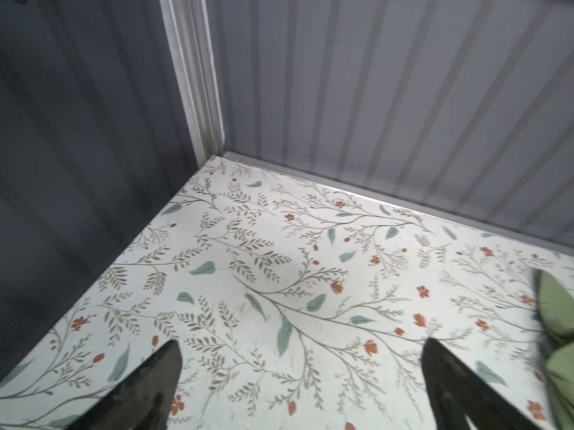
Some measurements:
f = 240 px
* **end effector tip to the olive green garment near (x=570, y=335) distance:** 37 centimeters
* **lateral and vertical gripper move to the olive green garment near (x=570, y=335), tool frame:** right 31 centimeters, then down 15 centimeters
